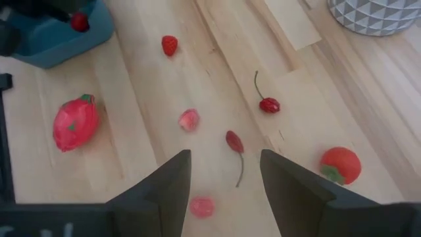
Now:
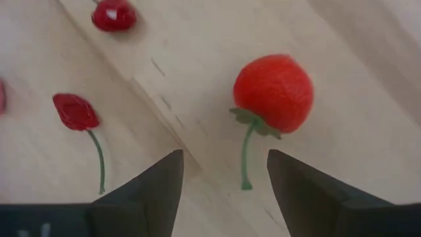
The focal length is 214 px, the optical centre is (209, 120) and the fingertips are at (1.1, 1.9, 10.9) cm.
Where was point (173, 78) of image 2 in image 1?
[288, 142]
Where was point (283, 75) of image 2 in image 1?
[350, 158]
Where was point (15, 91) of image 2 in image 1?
[203, 121]
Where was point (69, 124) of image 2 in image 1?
[232, 147]
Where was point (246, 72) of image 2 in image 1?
[333, 151]
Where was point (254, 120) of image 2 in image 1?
[334, 172]
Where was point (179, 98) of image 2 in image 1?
[289, 152]
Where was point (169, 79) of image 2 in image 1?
[285, 143]
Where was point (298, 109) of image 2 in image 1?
[356, 173]
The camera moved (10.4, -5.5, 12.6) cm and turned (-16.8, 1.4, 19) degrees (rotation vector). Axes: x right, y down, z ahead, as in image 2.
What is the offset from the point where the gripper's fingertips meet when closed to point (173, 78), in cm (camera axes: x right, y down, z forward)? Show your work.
Match in image 1: (288, 142)
Lens distortion: small
With the camera's turn undone = (288, 142) rotated by (16.8, -1.4, -19) degrees = (277, 53)
Disparity in x = 277 - 173 = 104 px
Pixels from centre = 277 - 209 = 68 px
Depth = (focal length · move right - pixels from centre · move ahead) / disparity = (214 · 10.4 - 68 · 12.6) / 104 = (2225.6 - 856.8) / 104 = 1368.8 / 104 = 13.2 cm
Right of the camera = (x - centre x) · depth / focal length = (173 - 209) · 13.2 / 214 = -2.2 cm
Down from the camera = (y - centre y) · depth / focal length = (78 - 120) · 13.2 / 214 = -2.6 cm
Offset = (right, down, depth) - fingertips = (-2.2, -2.6, 13.2) - (1.1, 1.9, 10.9) = (-3.3, -4.5, 2.3) cm
Between the fingers? no
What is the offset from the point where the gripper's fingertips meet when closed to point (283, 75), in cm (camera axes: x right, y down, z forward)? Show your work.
Match in image 1: (350, 158)
Lens distortion: too large to triangulate
Depth by eye ≈ 9.3 cm
Right of the camera = (x - centre x) · depth / focal length = (283 - 209) · 9.3 / 214 = 3.2 cm
Down from the camera = (y - centre y) · depth / focal length = (75 - 120) · 9.3 / 214 = -2.0 cm
Offset = (right, down, depth) - fingertips = (3.2, -2.0, 9.3) - (1.1, 1.9, 10.9) = (2.1, -3.9, -1.6) cm
Between the fingers? no
